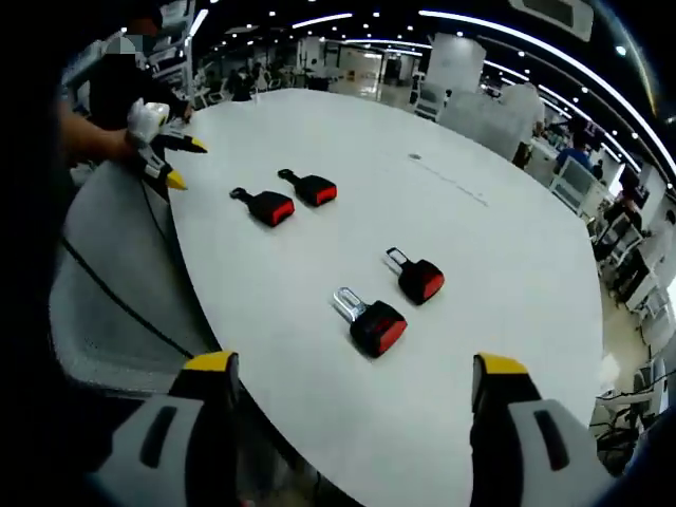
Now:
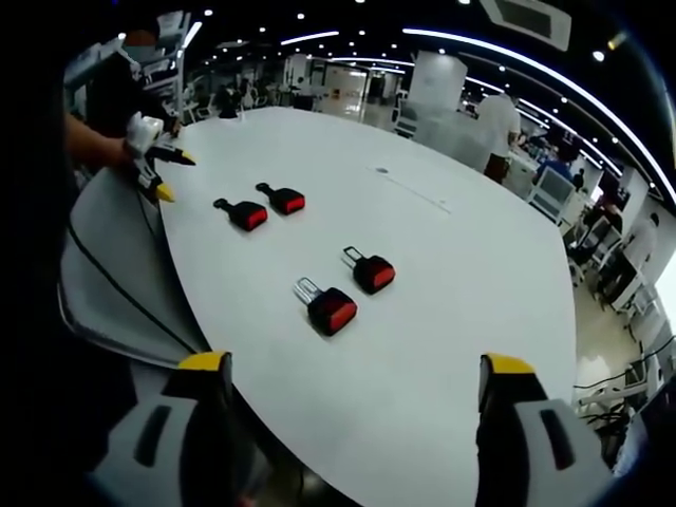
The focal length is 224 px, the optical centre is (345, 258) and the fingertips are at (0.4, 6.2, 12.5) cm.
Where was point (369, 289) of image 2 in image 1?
[417, 300]
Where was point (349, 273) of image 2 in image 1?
[392, 278]
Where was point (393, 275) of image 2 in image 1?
[442, 282]
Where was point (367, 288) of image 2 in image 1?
[414, 298]
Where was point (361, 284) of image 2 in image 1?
[408, 293]
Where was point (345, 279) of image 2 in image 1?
[389, 286]
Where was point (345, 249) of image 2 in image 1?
[388, 251]
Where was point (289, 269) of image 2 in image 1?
[325, 275]
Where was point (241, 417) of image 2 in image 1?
[261, 428]
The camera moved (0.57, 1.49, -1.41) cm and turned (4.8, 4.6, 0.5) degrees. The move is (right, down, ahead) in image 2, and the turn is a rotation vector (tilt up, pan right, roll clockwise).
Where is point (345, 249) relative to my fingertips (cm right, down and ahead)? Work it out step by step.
Match in image 1: (388, 251)
Lens distortion: too large to triangulate
Estimated depth ≈ 36.9 cm
Right of the camera = (x − centre x) × depth / focal length = (345 − 345) × 36.9 / 224 = 0.0 cm
Down from the camera = (y − centre y) × depth / focal length = (249 − 258) × 36.9 / 224 = -1.5 cm
Offset = (right, down, depth) − fingertips = (0.0, -1.5, 36.9) − (0.4, 6.2, 12.5) = (-0.4, -7.7, 24.4) cm
Between the fingers? no
